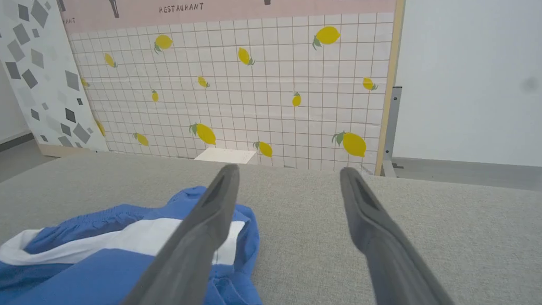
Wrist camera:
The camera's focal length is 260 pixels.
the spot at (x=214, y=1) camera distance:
826 millimetres.
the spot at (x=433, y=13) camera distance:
768 millimetres.
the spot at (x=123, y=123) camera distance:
1183 millimetres.
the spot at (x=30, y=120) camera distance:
1388 millimetres.
